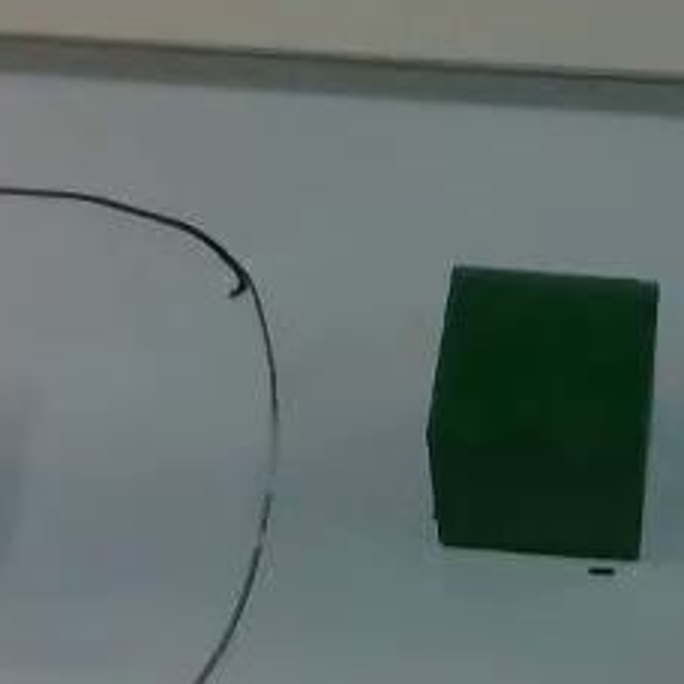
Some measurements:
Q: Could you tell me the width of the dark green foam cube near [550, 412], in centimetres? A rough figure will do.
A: 5 cm
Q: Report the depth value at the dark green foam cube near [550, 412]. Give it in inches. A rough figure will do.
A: 16 in
